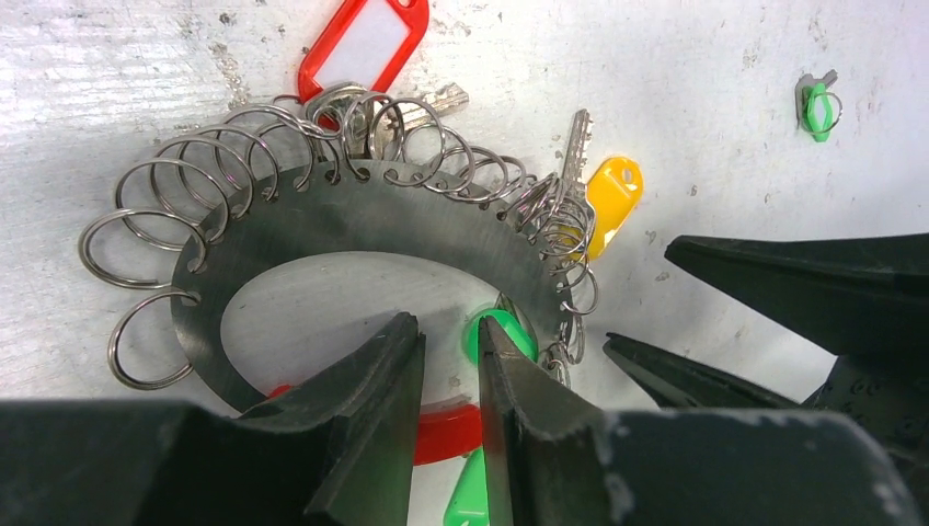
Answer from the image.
If the gripper slid straight sideways into the yellow-tagged key near (x=617, y=185), which side of the yellow-tagged key near (x=617, y=185), as the camera sees it, would take the hit, left or right?
left
If the yellow-tagged key near (x=617, y=185) were knocked straight sideways toward the farther of the photo's left and right edges, which edge would it head for, left or right?
left
